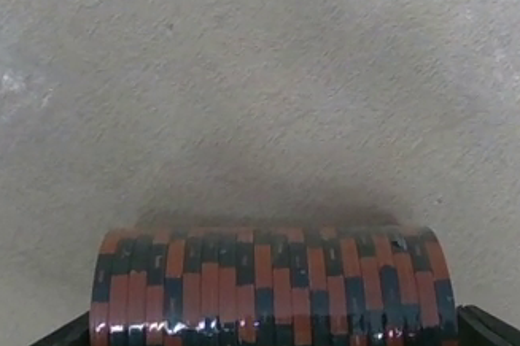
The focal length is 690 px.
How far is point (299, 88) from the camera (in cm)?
14.8
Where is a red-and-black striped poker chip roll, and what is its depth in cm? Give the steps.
Location: (266, 324)
Edge pixels: (91, 326), (455, 323)
Span in pixels = sqrt((455 - 91)^2 + (326 - 323)^2) = 364 px
True span ≈ 6.5 cm
Distance from the camera = focal length * true span / span in pixels = 690 * 6.5 / 364 = 12.3 cm
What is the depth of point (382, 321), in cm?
12.4
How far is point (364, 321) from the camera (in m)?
0.12
